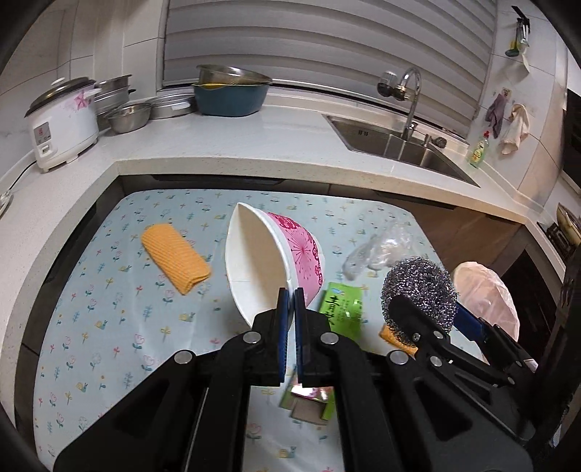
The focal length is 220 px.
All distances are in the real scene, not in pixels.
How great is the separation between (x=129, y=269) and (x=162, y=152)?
27.3 centimetres

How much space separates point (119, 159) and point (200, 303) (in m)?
0.393

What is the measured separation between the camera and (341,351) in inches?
2.76

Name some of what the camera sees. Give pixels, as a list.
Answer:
- pink paper bowl (280,254)

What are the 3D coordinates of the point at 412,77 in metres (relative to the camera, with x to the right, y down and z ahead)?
(0.588, -0.763, 0.761)

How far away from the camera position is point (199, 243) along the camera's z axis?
1.087 feet

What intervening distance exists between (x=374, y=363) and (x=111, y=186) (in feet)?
1.839

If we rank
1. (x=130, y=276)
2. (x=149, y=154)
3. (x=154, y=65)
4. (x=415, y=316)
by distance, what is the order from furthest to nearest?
(x=154, y=65), (x=149, y=154), (x=130, y=276), (x=415, y=316)

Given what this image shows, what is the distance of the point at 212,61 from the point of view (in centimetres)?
69.8

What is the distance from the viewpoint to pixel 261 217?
13.8cm

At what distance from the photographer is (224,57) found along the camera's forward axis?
0.692 meters

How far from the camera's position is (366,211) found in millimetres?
452

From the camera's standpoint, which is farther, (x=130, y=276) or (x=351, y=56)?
(x=351, y=56)

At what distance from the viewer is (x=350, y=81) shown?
80.2 centimetres

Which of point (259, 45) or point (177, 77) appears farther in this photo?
point (177, 77)

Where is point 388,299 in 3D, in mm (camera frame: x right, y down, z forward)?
(71, 47, 149)

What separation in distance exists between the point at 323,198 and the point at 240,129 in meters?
0.304

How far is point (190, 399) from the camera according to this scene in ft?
0.171
